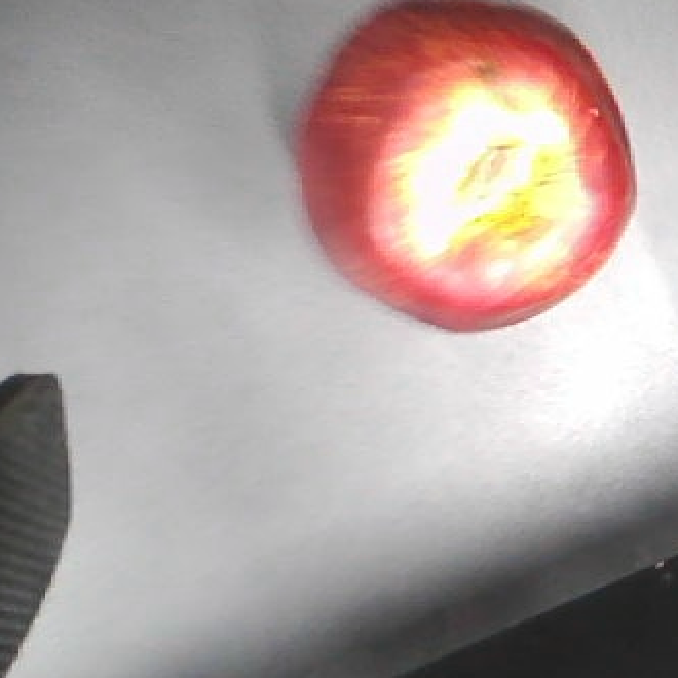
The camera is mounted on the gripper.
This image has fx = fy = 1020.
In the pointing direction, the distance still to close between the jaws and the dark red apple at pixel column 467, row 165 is 8cm.
